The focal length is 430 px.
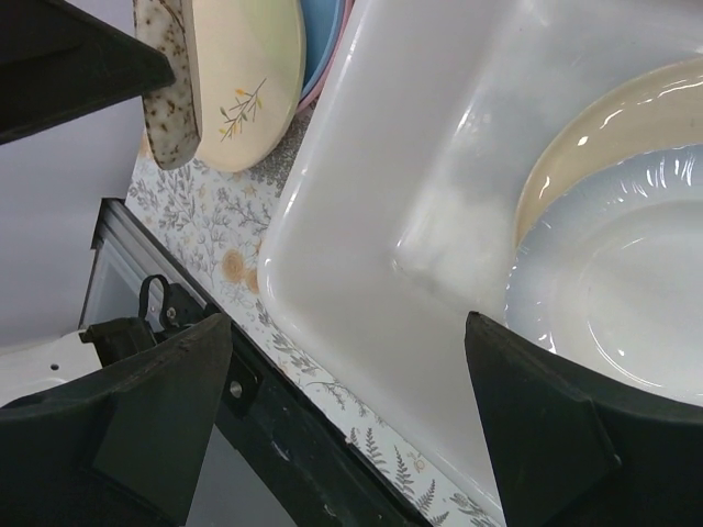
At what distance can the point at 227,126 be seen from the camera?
1.455 feet

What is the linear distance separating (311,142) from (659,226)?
0.694 ft

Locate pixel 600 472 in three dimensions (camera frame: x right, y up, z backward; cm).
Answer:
(4.0, -3.3, -6.9)

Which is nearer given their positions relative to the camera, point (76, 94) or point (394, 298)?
point (76, 94)

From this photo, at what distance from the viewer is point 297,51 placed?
1.189 ft

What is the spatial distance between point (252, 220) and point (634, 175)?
1.203 feet

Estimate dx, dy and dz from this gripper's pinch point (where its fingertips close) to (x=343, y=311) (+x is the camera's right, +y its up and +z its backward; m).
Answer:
(-0.005, -0.011, -0.160)

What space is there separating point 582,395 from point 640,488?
0.019m

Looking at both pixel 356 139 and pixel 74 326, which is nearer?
pixel 356 139

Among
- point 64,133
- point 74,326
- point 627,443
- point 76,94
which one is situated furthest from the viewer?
point 74,326

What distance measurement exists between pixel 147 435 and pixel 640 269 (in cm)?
28.3

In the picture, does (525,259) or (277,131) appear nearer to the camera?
(525,259)

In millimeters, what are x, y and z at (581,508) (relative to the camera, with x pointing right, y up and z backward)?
(41, -43, -75)

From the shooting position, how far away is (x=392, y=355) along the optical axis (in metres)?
0.280

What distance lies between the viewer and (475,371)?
13.8 cm

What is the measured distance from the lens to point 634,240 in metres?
0.262

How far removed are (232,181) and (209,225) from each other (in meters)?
0.067

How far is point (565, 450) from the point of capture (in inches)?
3.16

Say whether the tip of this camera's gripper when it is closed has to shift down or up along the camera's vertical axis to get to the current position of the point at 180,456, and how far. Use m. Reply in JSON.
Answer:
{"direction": "down", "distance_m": 0.027}

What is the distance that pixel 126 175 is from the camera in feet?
2.203

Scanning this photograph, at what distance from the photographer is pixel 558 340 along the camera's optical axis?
270mm

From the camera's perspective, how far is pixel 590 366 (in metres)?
0.270

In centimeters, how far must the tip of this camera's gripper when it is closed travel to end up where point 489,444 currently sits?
5.8

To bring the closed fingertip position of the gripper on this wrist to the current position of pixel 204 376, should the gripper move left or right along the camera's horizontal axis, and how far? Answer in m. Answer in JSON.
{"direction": "left", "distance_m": 0.040}

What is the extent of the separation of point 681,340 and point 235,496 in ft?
1.664

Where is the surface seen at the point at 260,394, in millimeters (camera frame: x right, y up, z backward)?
(-105, -146, -498)

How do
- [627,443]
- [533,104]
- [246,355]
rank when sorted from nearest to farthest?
[627,443] → [533,104] → [246,355]
